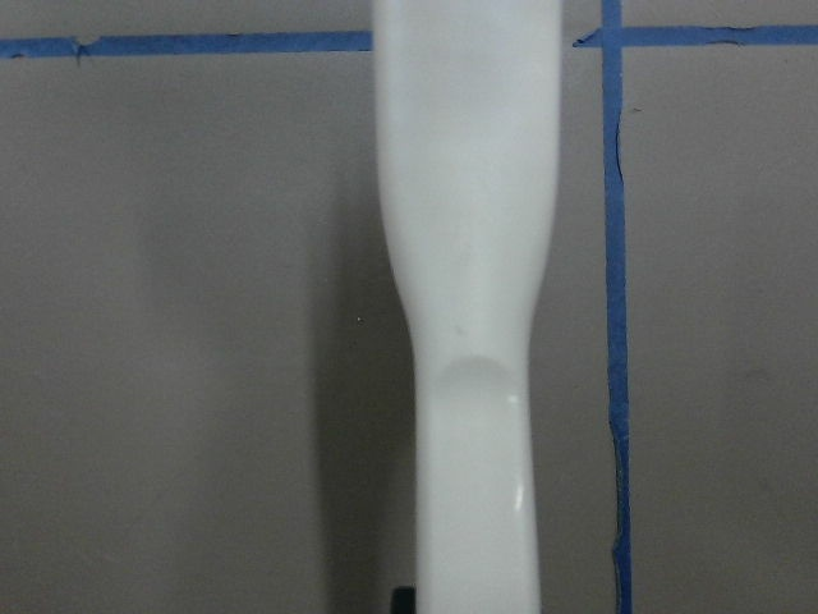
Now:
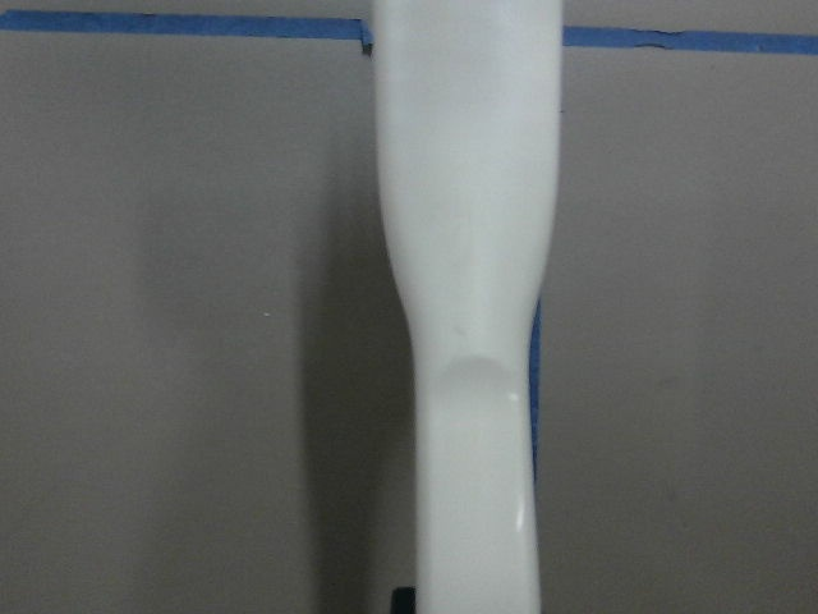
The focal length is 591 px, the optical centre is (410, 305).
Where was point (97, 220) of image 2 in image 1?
[193, 235]
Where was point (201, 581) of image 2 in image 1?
[302, 580]
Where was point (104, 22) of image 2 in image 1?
[193, 45]
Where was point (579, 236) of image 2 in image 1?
[660, 232]
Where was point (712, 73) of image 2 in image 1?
[786, 66]
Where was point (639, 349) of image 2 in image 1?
[724, 342]
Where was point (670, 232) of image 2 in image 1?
[750, 225]
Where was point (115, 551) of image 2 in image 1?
[219, 553]
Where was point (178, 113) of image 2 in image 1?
[266, 129]
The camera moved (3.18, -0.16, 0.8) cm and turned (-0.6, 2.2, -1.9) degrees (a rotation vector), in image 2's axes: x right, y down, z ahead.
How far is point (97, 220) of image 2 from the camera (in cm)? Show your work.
Match in image 1: (193, 235)
Lens distortion: small
Corrected for the turn = (193, 235) rotated by (0.6, -2.2, 1.9) degrees = (169, 220)
Shift in x = 169 − 97 = 72 px
Pixels from centre = 169 − 410 = -241 px
Depth = (focal length × move right − pixels from centre × move ahead) / shift = (591 × 3.18 − (-241) × 0.8) / 72 = (1879.38 − (-192.8)) / 72 = 2072.18 / 72 = 28.8 cm
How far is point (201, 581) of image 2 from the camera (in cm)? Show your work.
Match in image 1: (302, 580)
Lens distortion: small
Corrected for the turn = (302, 580) rotated by (0.6, -2.2, 1.9) degrees = (270, 571)
Shift in x = 270 − 201 = 69 px
Pixels from centre = 270 − 410 = -140 px
Depth = (focal length × move right − pixels from centre × move ahead) / shift = (591 × 3.18 − (-140) × 0.8) / 69 = (1879.38 − (-112)) / 69 = 1991.38 / 69 = 28.9 cm
